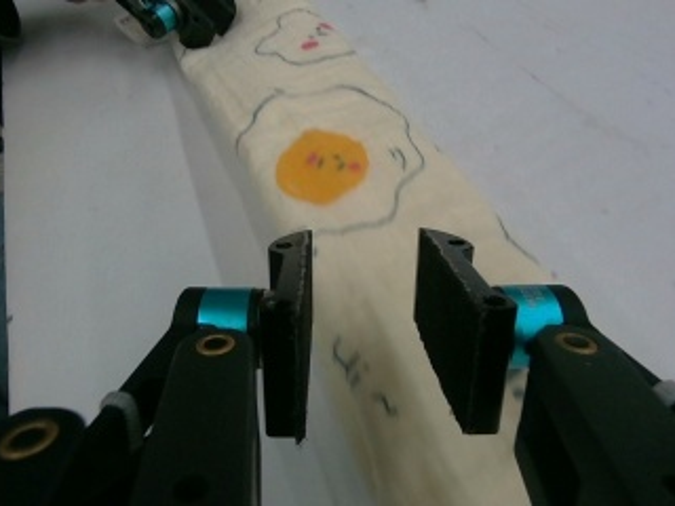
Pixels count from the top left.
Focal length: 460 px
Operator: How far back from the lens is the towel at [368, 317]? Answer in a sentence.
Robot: I'd say 15.9 cm.
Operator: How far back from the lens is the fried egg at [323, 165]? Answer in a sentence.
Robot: I'd say 20.0 cm.
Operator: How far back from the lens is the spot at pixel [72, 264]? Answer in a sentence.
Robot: I'd say 19.7 cm.
